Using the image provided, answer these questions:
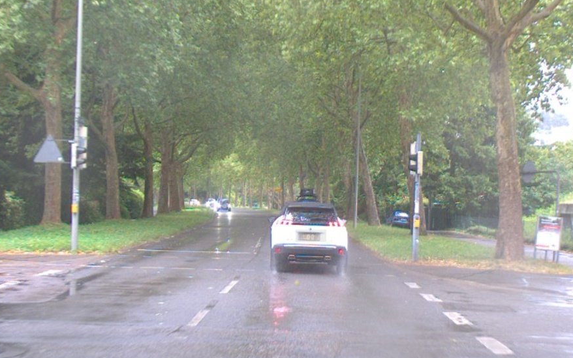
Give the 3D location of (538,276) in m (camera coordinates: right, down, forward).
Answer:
(5.92, 2.20, 24.49)

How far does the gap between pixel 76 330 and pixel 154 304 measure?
3.42 metres

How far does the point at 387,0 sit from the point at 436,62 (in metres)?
5.31

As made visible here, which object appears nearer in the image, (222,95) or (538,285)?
(538,285)

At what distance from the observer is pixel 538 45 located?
31.3 metres

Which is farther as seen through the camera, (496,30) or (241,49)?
(241,49)

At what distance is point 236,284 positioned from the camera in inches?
772

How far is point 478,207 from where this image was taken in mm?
69640

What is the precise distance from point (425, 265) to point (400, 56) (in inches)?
496

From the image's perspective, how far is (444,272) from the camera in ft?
83.9

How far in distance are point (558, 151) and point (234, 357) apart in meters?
66.0

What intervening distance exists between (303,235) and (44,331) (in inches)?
435

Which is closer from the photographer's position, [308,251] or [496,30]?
[308,251]

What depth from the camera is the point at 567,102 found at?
33539 millimetres

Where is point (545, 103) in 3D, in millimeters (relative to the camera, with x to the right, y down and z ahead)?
(8522, -2373, 34263)

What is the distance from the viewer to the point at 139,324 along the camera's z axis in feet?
43.3

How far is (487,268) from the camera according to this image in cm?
2666

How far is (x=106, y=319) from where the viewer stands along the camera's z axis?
1370cm

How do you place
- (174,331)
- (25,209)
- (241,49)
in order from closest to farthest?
(174,331) < (241,49) < (25,209)

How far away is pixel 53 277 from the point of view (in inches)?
822

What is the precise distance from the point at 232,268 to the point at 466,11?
11818 mm

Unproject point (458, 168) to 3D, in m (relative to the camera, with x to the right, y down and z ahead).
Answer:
(11.63, -0.66, 70.86)

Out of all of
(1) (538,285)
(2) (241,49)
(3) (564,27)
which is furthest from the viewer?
(2) (241,49)
